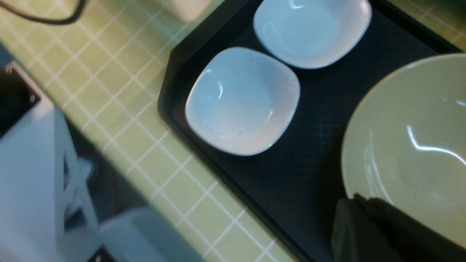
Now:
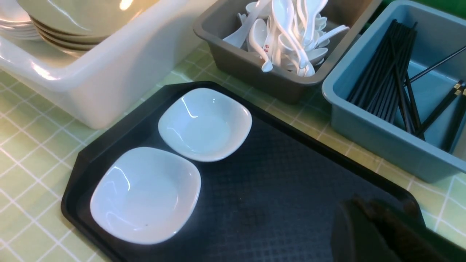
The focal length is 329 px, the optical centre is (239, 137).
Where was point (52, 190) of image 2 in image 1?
[148, 89]
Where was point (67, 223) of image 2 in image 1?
[164, 124]
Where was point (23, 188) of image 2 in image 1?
[122, 85]
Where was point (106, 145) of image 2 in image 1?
[197, 44]
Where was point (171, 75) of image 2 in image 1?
out of view
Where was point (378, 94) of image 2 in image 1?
out of view
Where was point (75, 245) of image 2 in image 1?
[174, 146]
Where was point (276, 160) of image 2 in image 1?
[394, 69]
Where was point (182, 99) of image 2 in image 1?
out of view
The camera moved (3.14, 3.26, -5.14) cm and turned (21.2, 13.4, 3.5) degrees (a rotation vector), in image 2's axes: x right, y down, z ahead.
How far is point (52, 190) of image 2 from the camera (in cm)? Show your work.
In image 1: (148, 89)
Lens distortion: small
Without the rotation = (148, 89) rotated by (-21.2, -13.4, -3.5) degrees = (55, 223)
Shift in y = 223 - 190 = 33 px
Pixels from centre = 223 - 137 = 86 px
Depth = (focal length * move down - pixels from centre * move ahead) / shift = (329 * 3.26 - 86 * (-5.14)) / 33 = (1072.54 - (-442.04)) / 33 = 1514.58 / 33 = 45.9 cm
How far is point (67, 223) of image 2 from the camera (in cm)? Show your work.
In image 1: (164, 124)
Lens distortion: small
Without the rotation = (164, 124) rotated by (-21.2, -13.4, -3.5) degrees = (71, 263)
Shift in y = 263 - 223 = 40 px
Pixels from centre = 263 - 137 = 126 px
Depth = (focal length * move down - pixels from centre * move ahead) / shift = (329 * 3.26 - 126 * (-5.14)) / 40 = (1072.54 - (-647.64)) / 40 = 1720.18 / 40 = 43.0 cm
